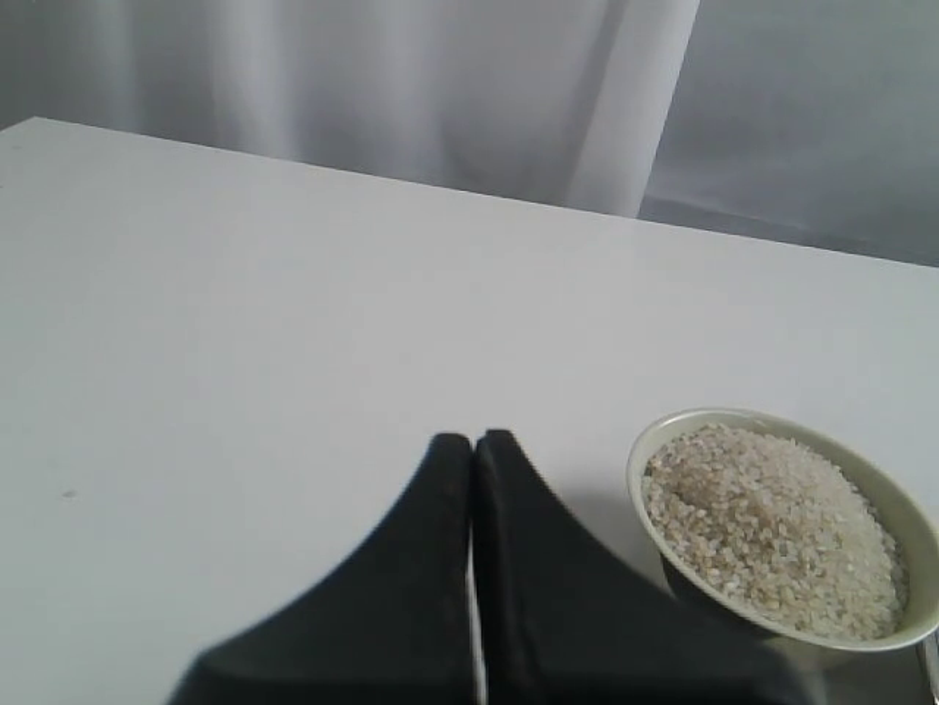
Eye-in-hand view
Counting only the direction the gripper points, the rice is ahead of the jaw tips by 15.5 centimetres.
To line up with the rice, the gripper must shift right.
